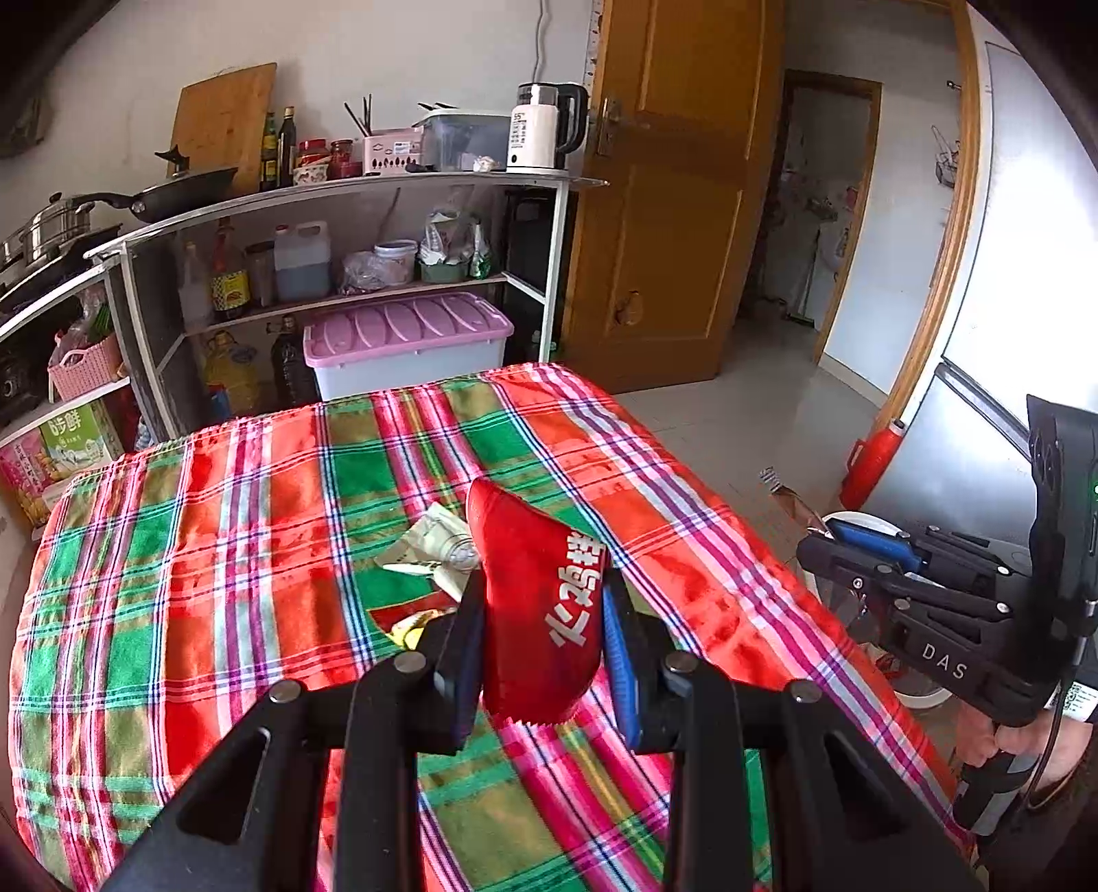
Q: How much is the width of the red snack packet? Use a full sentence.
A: The estimated width of the red snack packet is 3cm.
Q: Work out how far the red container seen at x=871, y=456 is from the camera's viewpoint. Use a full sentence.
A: The estimated depth of the red container seen at x=871, y=456 from the camera is 96cm.
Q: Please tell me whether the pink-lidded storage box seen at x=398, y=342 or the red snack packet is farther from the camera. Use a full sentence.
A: Given the pink-lidded storage box seen at x=398, y=342 and the red snack packet, the farther one from the lens is the pink-lidded storage box.
